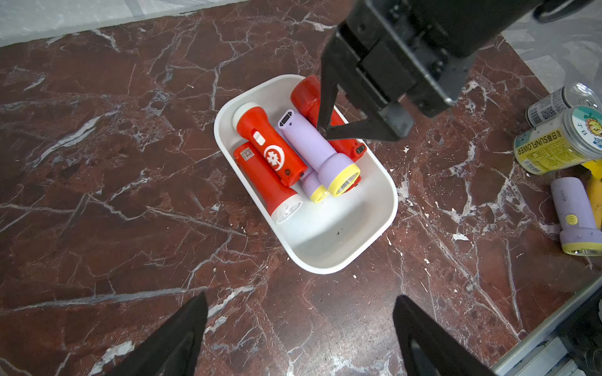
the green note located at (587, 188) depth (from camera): Green note not found.
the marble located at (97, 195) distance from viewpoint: 28.6 cm.
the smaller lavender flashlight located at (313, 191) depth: 28.9 cm.
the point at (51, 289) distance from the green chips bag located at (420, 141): Not in this picture.
